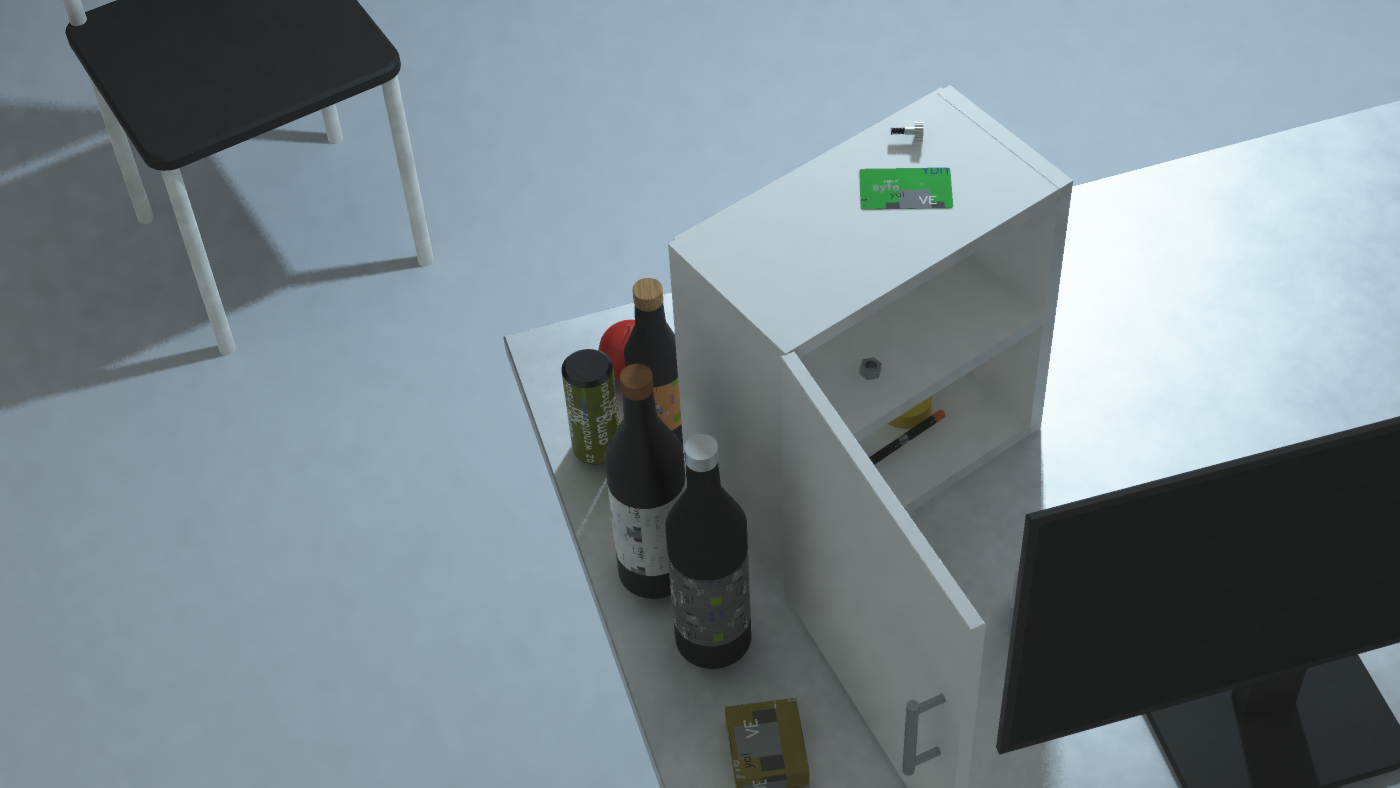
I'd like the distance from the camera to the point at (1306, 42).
approx. 4.0 metres
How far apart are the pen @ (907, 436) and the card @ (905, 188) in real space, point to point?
approx. 0.3 metres
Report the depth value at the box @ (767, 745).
approx. 2.0 metres
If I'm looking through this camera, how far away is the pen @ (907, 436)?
approx. 2.2 metres
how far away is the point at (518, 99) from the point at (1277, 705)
approx. 2.3 metres
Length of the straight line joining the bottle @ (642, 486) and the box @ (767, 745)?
approx. 0.3 metres
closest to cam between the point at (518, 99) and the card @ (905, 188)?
the card @ (905, 188)
